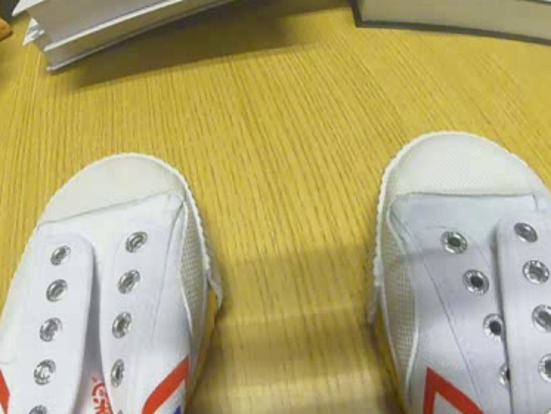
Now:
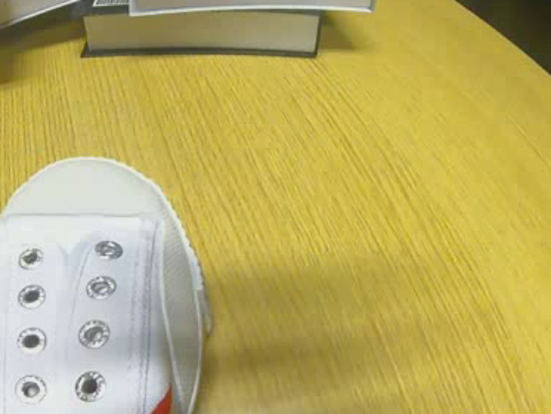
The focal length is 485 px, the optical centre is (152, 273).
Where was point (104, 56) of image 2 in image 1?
[381, 28]
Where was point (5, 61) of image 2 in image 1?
[268, 25]
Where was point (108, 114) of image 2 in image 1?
[419, 86]
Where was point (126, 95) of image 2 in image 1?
[427, 68]
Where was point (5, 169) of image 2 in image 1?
[330, 134]
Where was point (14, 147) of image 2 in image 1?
[329, 112]
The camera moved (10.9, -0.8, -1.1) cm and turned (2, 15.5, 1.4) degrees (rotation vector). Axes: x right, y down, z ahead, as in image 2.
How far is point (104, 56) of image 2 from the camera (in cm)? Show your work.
Match in image 1: (381, 28)
Lens distortion: too large to triangulate
Depth ≈ 31.0 cm
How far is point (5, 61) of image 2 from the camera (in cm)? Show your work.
Match in image 1: (268, 25)
Lens distortion: too large to triangulate
Depth ≈ 32.6 cm
